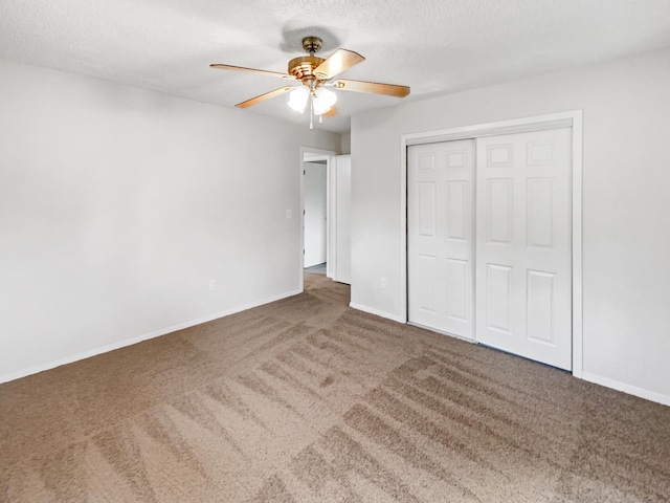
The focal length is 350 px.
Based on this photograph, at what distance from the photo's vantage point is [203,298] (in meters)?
3.79

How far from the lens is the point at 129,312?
3223 mm

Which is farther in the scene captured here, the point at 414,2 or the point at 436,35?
the point at 436,35

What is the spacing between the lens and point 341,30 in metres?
2.04

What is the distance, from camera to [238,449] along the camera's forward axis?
1893 mm

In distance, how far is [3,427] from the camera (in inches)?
82.0

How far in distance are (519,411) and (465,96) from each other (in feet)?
8.30

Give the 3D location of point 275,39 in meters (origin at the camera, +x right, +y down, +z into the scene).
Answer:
(-0.36, -1.29, 2.15)

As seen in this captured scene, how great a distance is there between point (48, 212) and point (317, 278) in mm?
3710

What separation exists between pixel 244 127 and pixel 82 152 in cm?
163

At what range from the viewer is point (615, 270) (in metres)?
2.45

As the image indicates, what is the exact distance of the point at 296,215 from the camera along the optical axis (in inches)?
186

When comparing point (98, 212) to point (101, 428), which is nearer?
point (101, 428)

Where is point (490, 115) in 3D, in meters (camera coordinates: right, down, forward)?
(1.31, -1.14, 2.97)

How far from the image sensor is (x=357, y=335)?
3.44 meters

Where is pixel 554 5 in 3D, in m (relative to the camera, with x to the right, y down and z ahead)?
(1.10, -1.23, 1.78)

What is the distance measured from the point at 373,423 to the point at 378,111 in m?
3.02

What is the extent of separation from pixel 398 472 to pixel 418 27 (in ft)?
7.81

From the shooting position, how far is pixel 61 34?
2102 mm

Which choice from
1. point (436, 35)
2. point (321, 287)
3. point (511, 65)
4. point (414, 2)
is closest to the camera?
point (414, 2)

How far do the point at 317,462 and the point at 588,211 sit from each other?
96.5 inches

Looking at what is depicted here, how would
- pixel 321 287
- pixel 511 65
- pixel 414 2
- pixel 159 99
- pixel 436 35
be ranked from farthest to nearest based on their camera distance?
1. pixel 321 287
2. pixel 159 99
3. pixel 511 65
4. pixel 436 35
5. pixel 414 2

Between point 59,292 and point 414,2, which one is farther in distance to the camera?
point 59,292
